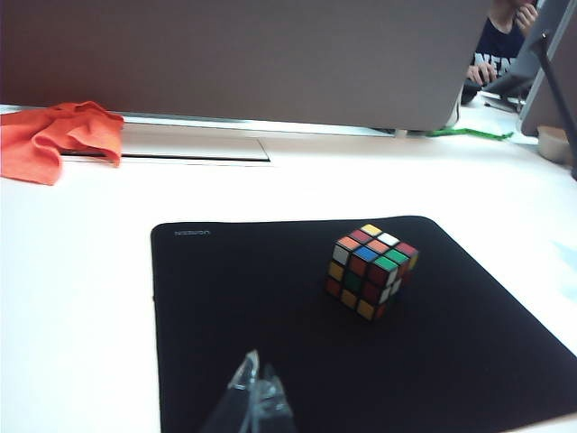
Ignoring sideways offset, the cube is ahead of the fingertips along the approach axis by 0.22 m.
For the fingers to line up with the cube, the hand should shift 0.07 m to the right.
